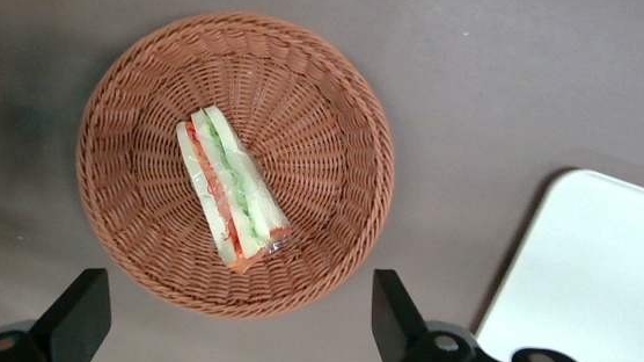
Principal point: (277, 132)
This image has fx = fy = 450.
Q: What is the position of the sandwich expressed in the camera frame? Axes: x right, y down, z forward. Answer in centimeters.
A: (-4.0, 4.9, 37.2)
